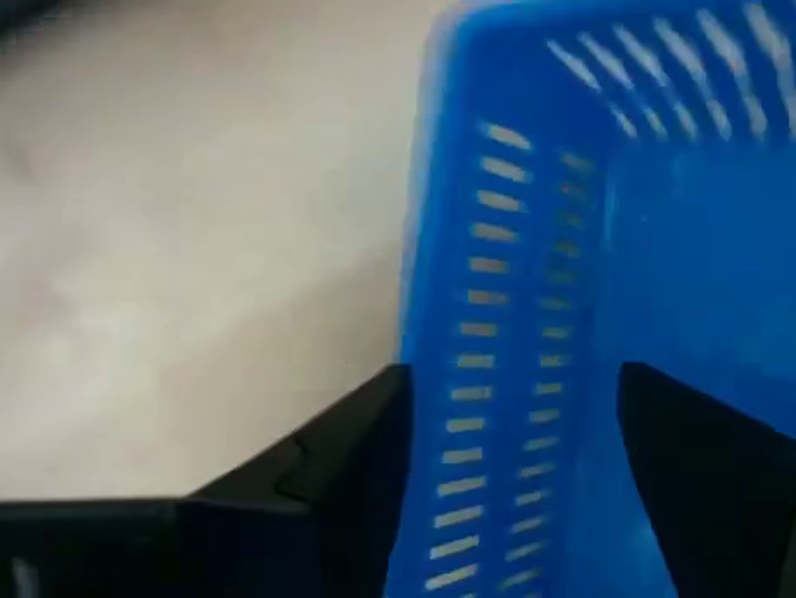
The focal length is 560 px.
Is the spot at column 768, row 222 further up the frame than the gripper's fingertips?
yes
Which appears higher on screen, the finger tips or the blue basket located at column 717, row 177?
the blue basket located at column 717, row 177
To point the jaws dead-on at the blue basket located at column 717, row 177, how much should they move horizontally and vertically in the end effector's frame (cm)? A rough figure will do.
right by 5 cm, up by 4 cm
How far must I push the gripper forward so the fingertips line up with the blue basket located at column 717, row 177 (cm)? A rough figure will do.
4 cm
